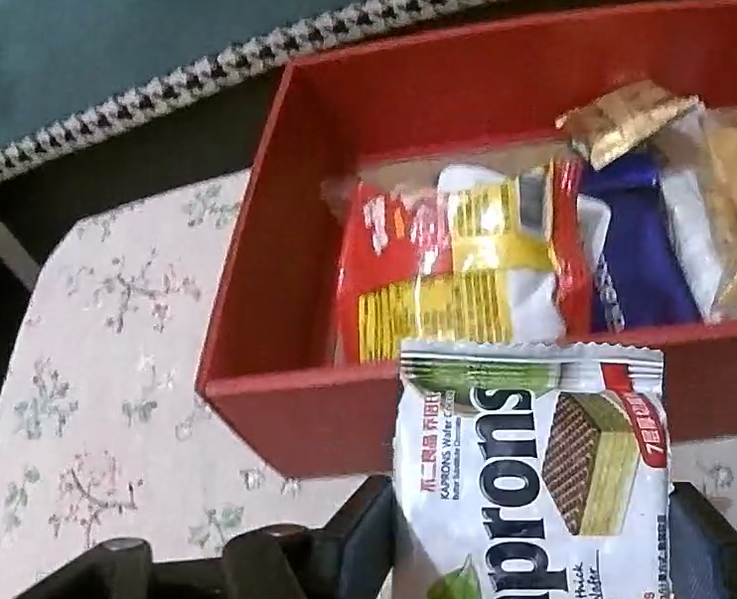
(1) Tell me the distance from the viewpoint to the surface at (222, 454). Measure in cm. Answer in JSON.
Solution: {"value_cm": 30.7}
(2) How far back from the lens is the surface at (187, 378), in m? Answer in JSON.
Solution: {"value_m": 0.339}
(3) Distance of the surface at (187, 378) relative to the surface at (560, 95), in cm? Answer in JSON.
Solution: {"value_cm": 22.3}
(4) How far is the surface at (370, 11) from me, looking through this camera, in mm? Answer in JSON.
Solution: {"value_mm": 473}
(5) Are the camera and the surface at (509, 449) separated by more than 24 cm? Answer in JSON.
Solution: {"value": false}
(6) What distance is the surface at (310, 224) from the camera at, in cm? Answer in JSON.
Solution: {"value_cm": 33.2}
